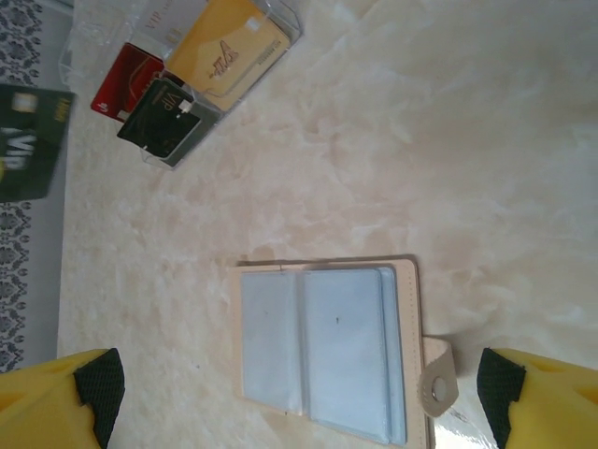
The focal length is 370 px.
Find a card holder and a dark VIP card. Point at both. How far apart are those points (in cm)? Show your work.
Card holder: at (322, 351), depth ≈ 23.4 cm
Dark VIP card: at (28, 140), depth ≈ 22.0 cm
Gap across the image ≈ 22.2 cm
Depth gap = 23.4 - 22.0 = 1.4 cm
Distance = sqrt(gap across the image^2 + depth gap^2) = sqrt(22.2^2 + 1.4^2) = 22.2 cm
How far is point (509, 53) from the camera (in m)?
0.172
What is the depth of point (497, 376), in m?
0.085
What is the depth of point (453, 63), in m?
0.190
